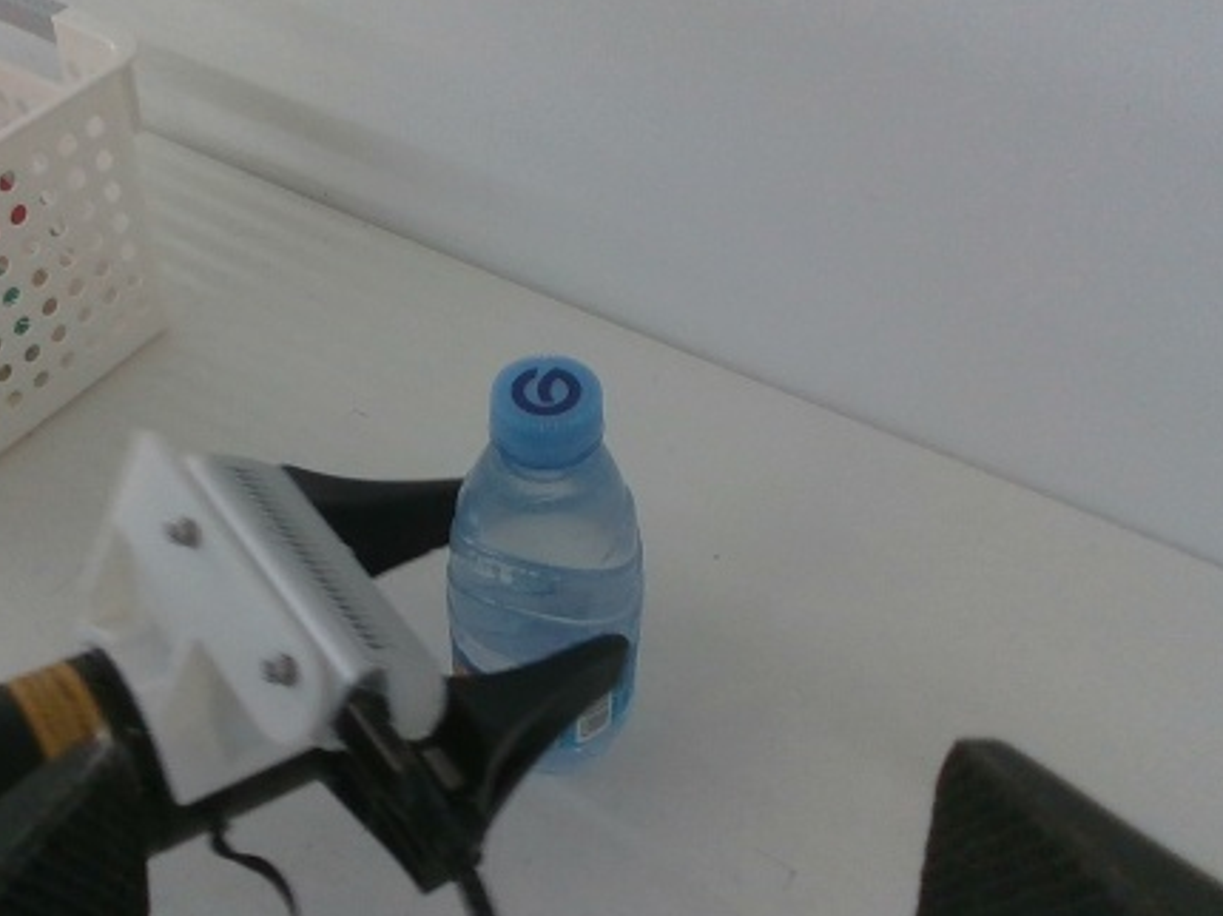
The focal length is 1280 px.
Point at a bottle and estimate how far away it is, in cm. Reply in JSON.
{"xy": [541, 567], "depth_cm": 37.4}
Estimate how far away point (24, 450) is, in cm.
57.3
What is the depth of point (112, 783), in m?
0.110
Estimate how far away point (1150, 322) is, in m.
0.467
